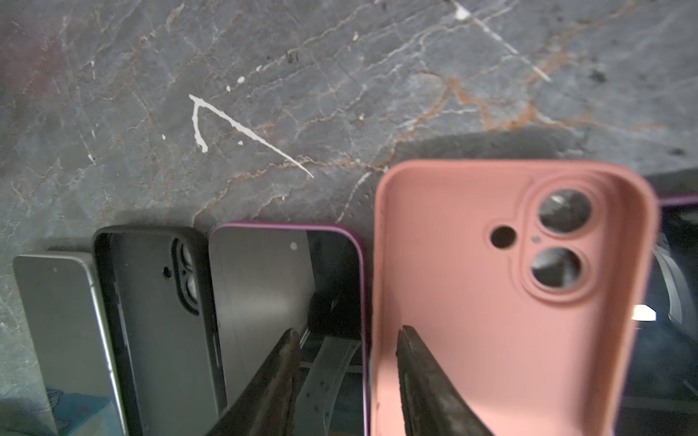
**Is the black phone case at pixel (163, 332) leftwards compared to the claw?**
yes

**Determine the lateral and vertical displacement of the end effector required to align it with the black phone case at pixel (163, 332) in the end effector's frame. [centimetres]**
left: 10 cm, down: 3 cm

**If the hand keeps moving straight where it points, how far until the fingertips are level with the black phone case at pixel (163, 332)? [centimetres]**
about 3 cm

